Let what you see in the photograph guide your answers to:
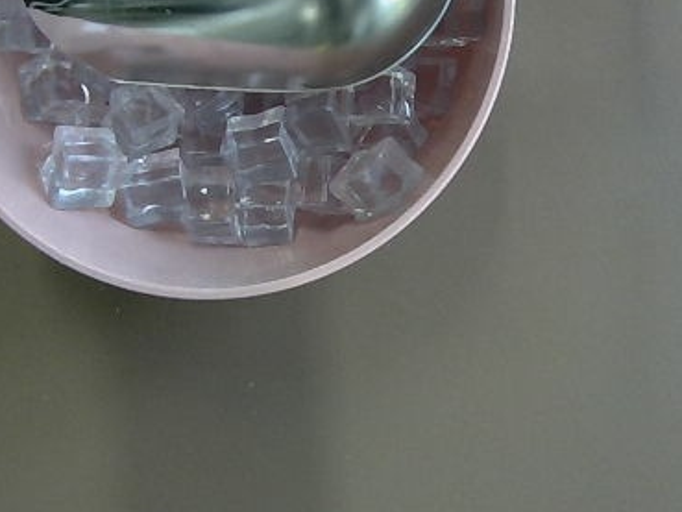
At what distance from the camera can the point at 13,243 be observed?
1.271ft

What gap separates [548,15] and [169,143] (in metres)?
0.170

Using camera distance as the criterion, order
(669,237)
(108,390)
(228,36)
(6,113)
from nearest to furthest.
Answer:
(228,36), (6,113), (669,237), (108,390)

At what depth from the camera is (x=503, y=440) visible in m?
0.369

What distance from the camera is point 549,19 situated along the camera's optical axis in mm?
360

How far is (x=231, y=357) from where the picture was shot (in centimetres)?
37.9

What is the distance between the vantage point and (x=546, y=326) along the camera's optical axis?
365mm

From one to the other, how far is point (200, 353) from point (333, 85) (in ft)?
0.489

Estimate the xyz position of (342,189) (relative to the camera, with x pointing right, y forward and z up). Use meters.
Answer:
(0.001, 0.309, 0.024)

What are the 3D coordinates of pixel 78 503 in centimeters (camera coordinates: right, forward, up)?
(-11.3, 38.8, -10.7)

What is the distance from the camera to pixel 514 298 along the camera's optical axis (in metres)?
0.366

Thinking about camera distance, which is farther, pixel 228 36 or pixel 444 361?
pixel 444 361

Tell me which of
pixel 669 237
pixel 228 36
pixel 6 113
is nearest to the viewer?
pixel 228 36

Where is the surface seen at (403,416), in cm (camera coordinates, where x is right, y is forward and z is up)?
(2.7, 37.3, -6.9)

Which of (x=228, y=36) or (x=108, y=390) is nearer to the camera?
(x=228, y=36)

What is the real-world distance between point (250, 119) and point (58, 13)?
0.073 meters

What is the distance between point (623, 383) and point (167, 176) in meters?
0.208

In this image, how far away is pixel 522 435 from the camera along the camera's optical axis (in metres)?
0.368

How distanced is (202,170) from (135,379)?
4.36 inches

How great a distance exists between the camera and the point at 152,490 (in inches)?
15.14

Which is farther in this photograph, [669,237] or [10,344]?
[10,344]

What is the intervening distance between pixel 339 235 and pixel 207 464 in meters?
0.131

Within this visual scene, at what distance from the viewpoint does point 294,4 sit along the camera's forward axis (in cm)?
26.7
